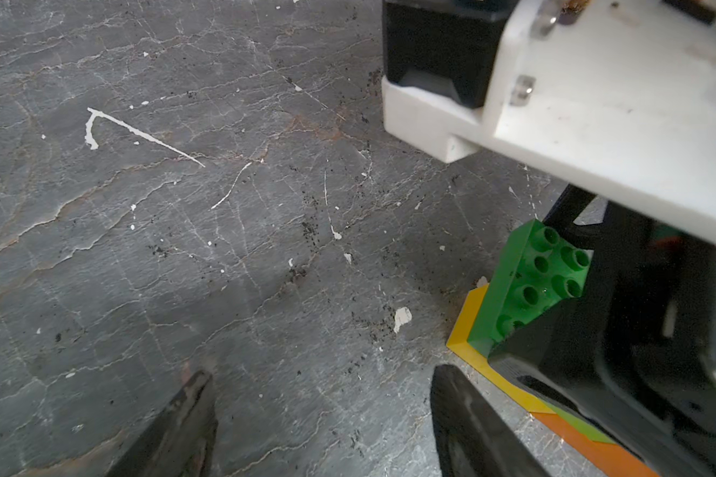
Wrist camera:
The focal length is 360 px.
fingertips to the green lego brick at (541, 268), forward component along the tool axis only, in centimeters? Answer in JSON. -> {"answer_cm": 7.1}
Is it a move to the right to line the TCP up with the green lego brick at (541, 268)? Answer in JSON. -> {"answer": true}
